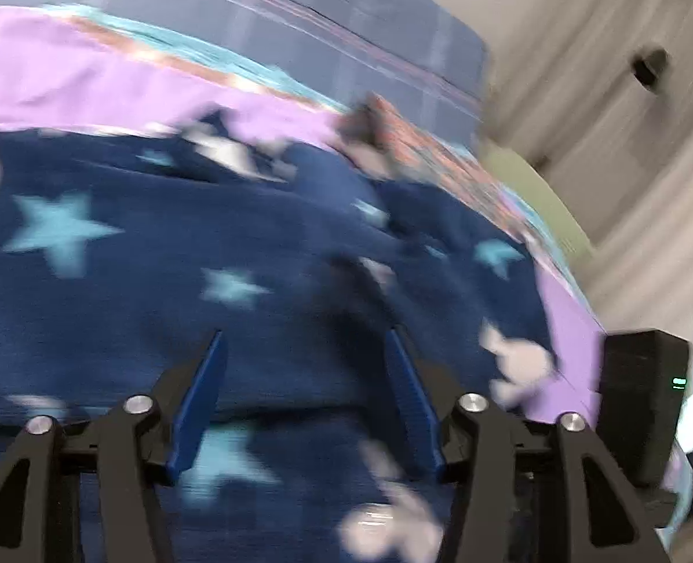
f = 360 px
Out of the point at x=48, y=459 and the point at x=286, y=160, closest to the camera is the point at x=48, y=459.
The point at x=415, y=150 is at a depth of 0.358 meters.
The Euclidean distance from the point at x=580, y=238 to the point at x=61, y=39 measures 1.350 meters.
